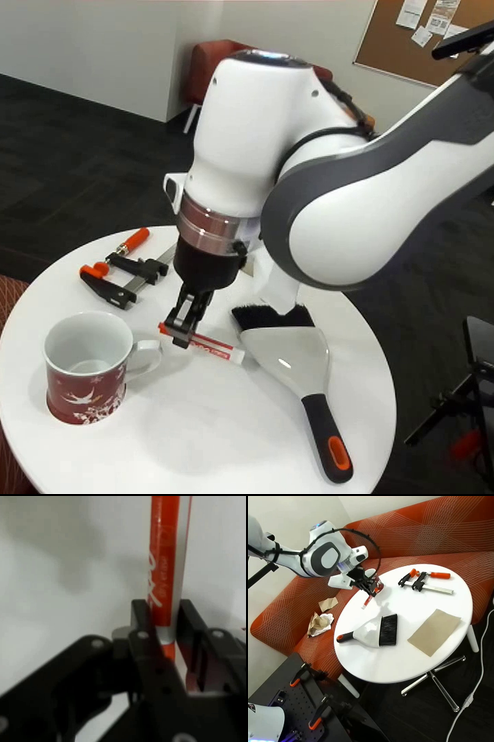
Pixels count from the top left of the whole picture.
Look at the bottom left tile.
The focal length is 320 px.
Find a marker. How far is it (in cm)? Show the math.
Pixel: (167, 545)
Edges: (148, 552), (186, 555)
Size in the image = sqrt((186 - 148)^2 + (555 - 552)^2) = 38 px
Real size ≈ 1.7 cm
Distance = focal length * real size / size in the image = 320 * 1.7 / 38 = 14.3 cm
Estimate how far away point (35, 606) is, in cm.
23.3
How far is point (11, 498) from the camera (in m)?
0.201
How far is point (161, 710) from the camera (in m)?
0.078
